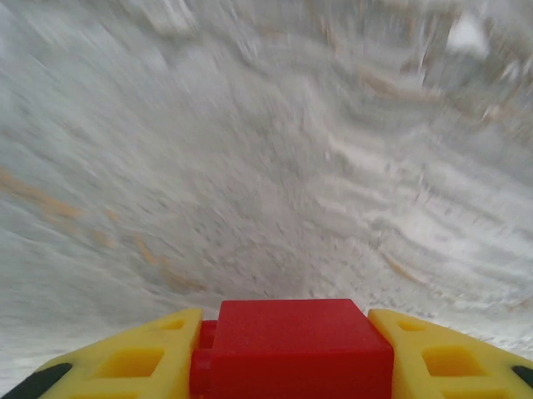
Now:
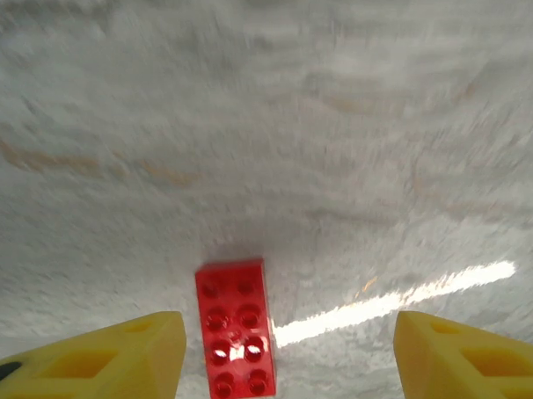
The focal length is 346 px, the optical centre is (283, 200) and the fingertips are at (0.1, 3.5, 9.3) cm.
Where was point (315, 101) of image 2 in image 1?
[373, 252]
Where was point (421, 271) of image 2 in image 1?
out of view
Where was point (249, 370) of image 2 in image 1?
out of view
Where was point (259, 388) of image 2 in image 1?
out of view
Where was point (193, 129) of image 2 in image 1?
[222, 226]
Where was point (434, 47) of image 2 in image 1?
[506, 246]
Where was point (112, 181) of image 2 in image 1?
[86, 246]
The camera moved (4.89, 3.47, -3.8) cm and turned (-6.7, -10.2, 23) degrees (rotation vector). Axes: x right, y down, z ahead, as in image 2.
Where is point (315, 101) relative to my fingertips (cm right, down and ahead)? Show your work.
Match in image 1: (373, 252)
Lens distortion: small
Without the rotation = (373, 252) rotated by (6.7, 10.2, -23) degrees = (447, 160)
Parallax in x = 447 - 315 = 132 px
Pixels from centre = 447 - 283 = 164 px
Depth = (focal length · move right - pixels from centre · move ahead) / parallax = (346 · 4.89 - 164 · (-3.8)) / 132 = (1691.94 - (-623.2)) / 132 = 2315.14 / 132 = 17.5 cm
Right of the camera = (x - centre x) · depth / focal length = (315 - 283) · 17.5 / 346 = 1.6 cm
Down from the camera = (y - centre y) · depth / focal length = (101 - 200) · 17.5 / 346 = -5.0 cm
From the fingertips = (right, down, depth) - fingertips = (1.6, -5.0, 17.5) - (0.1, 3.5, 9.3) = (1.5, -8.5, 8.2) cm
If I closed now, would that point be between the fingertips? no
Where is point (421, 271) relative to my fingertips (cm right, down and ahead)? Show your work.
Match in image 1: out of view, so can't triangulate
Estimated depth ≈ 17.9 cm
Right of the camera = (x - centre x) · depth / focal length = (421 - 283) · 17.9 / 346 = 7.1 cm
Down from the camera = (y - centre y) · depth / focal length = (271 - 200) · 17.9 / 346 = 3.7 cm
From the fingertips = (right, down, depth) - fingertips = (7.1, 3.7, 17.9) - (0.1, 3.5, 9.3) = (7.0, 0.2, 8.6) cm
If I closed now, would that point be between the fingertips? no
